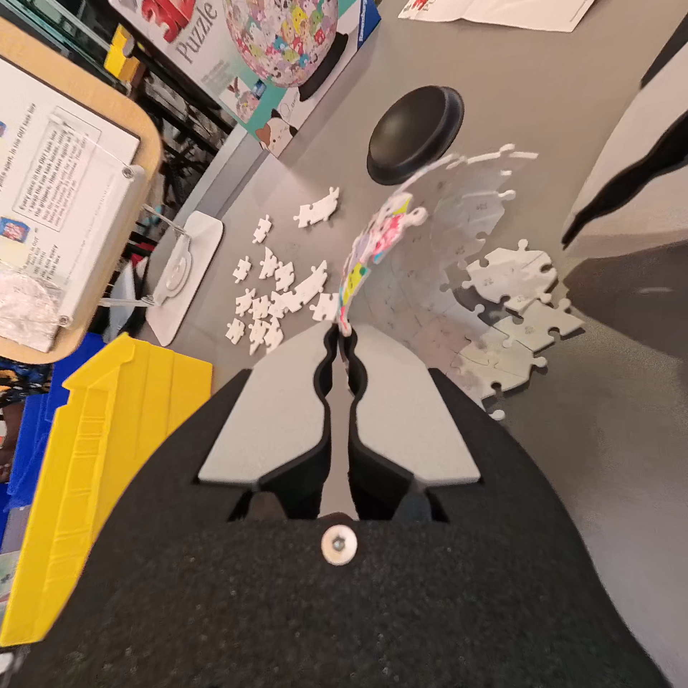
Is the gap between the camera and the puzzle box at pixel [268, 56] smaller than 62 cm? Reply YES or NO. YES
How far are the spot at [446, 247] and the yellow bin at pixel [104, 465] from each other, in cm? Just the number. 32.0
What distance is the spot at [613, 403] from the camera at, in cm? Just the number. 14.0
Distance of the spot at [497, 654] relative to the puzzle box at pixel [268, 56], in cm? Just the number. 46.6
